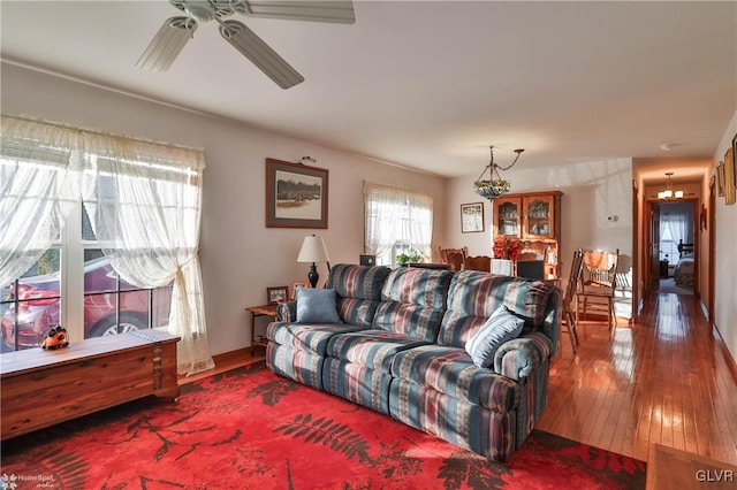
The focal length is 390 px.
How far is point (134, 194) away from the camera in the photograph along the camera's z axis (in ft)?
10.5

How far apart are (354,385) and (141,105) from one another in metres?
2.90

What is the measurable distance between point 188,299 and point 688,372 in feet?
15.0

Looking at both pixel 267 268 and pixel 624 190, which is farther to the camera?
pixel 624 190

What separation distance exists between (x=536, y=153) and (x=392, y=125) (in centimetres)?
239

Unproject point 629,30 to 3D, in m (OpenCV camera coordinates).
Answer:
(1.45, -1.19, 2.16)

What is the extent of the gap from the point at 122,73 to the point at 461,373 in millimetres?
3080

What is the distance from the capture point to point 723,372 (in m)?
3.49

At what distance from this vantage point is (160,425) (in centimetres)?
256

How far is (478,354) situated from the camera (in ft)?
7.80

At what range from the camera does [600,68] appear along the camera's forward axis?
2.63 metres

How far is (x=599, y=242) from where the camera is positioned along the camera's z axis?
593 centimetres

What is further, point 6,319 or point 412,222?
point 412,222

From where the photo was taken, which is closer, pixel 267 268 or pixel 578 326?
pixel 267 268

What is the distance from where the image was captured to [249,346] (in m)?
4.10

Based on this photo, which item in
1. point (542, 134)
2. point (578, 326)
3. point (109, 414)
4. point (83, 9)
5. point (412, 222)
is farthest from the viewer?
point (412, 222)

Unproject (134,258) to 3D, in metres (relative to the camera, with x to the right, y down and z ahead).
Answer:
(-1.93, 0.11, 3.20)

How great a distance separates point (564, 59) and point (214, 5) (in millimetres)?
2109

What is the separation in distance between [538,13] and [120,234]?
3.27 metres

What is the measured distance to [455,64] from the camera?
2602 millimetres

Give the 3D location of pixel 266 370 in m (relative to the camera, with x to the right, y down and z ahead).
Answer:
(-0.95, 1.17, 3.61)

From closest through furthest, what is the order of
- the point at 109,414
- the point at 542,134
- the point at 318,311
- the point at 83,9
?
the point at 83,9 < the point at 109,414 < the point at 318,311 < the point at 542,134

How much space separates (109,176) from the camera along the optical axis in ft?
10.1
